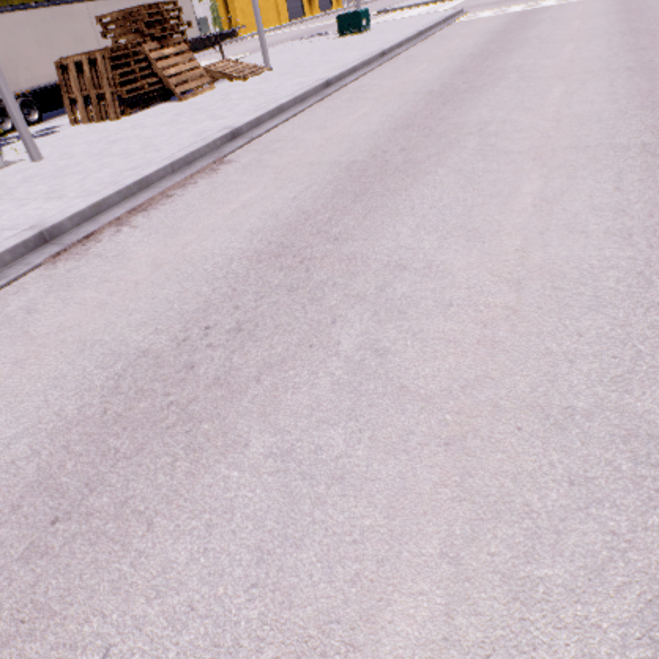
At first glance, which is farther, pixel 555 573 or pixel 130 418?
pixel 130 418

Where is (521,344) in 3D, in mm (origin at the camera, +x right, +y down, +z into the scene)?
(1281, 104, 3471)

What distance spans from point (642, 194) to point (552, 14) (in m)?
19.1

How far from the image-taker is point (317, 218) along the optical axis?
6.07 metres

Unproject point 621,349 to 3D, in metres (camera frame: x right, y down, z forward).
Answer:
(1.83, 0.13, 3.28)

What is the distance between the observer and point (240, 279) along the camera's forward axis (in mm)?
4996

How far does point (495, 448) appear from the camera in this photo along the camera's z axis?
276 centimetres

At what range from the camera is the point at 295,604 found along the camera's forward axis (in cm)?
219

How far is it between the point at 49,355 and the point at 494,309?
3761 millimetres

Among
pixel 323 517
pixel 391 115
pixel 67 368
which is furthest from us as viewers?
pixel 391 115

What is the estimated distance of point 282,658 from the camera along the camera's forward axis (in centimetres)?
201

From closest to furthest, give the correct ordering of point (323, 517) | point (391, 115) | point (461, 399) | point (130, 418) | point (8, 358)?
point (323, 517) < point (461, 399) < point (130, 418) < point (8, 358) < point (391, 115)

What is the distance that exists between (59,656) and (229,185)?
6872 millimetres

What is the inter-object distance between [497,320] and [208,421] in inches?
85.5

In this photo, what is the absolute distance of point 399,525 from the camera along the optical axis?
2443mm

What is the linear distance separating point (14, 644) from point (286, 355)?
229 cm

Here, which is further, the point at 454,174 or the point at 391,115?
the point at 391,115

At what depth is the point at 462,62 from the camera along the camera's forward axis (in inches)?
557

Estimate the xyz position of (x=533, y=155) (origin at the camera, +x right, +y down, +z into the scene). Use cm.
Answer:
(261, -224, 668)

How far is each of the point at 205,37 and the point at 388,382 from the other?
25.3m

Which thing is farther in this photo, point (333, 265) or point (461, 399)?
point (333, 265)

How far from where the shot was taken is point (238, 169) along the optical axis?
8624 millimetres

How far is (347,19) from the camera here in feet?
84.9
